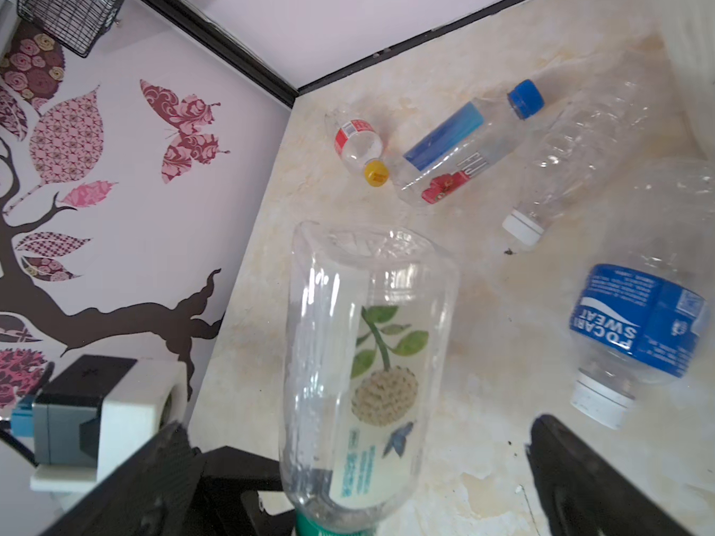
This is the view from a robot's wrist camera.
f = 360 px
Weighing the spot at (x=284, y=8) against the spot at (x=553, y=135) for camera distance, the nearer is the spot at (x=553, y=135).
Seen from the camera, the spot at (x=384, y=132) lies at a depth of 52.0 cm.
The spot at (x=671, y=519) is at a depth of 6.5 cm.
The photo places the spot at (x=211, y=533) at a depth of 20.3 cm.
